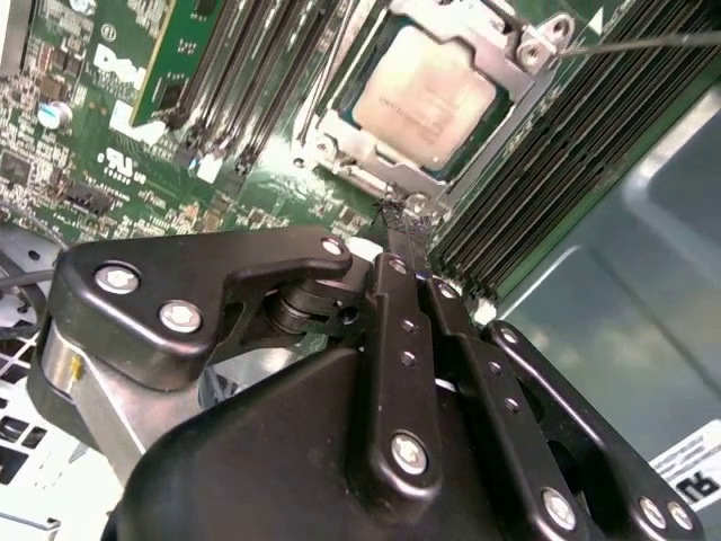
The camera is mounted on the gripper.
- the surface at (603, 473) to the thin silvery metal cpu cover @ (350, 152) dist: 13.4cm
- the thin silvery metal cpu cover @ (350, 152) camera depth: 17.7cm
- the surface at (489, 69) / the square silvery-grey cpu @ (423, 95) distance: 2.5cm
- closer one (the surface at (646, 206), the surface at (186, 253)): the surface at (186, 253)
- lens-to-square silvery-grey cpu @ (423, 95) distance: 16.4cm
